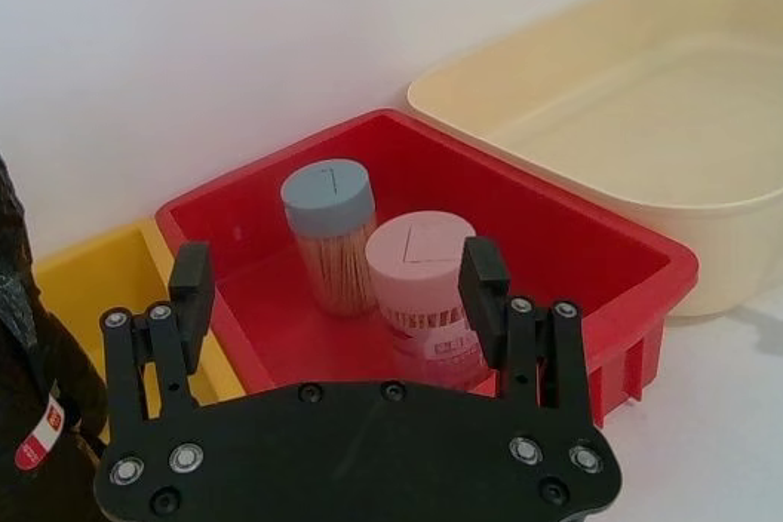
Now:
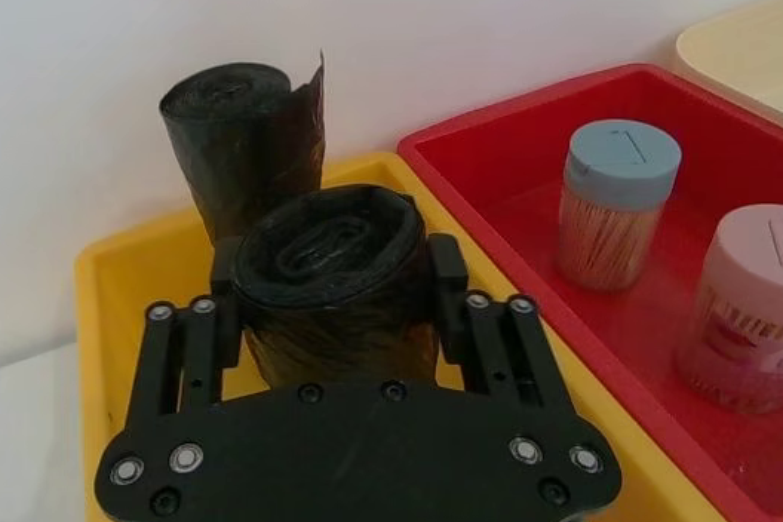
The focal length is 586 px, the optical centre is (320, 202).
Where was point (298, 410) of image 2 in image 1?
on the gripper
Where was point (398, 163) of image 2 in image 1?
[151, 229]
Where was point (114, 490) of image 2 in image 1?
on the gripper
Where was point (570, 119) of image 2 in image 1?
hidden
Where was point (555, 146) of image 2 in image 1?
hidden
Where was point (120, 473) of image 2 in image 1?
on the gripper
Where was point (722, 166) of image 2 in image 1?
[442, 187]
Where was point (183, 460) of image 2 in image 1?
on the gripper
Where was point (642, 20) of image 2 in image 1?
[382, 71]
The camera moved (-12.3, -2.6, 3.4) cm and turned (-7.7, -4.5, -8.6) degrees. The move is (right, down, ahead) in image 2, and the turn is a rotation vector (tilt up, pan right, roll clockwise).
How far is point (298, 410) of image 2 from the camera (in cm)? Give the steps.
Same point in image 1: it moves with the camera, so can't triangulate
Estimated depth ≈ 11.1 cm
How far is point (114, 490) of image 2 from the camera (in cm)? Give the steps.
Same point in image 1: it moves with the camera, so can't triangulate
Estimated depth ≈ 9.8 cm
